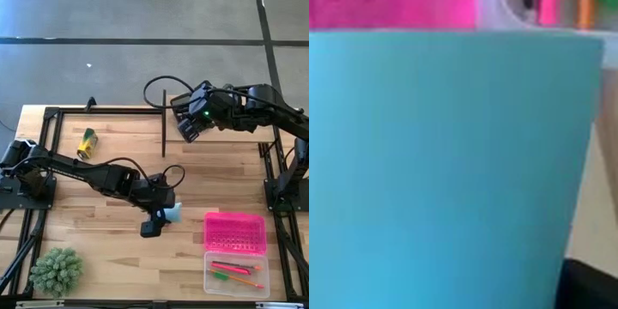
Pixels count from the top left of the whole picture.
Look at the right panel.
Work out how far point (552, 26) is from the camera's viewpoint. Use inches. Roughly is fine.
14 in
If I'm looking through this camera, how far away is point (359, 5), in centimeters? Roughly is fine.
33 cm
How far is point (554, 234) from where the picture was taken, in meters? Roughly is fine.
0.10 m
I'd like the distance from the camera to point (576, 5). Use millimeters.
376 mm
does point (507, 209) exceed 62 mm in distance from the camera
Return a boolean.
true
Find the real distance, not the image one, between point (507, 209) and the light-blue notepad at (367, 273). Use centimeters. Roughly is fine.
2 cm
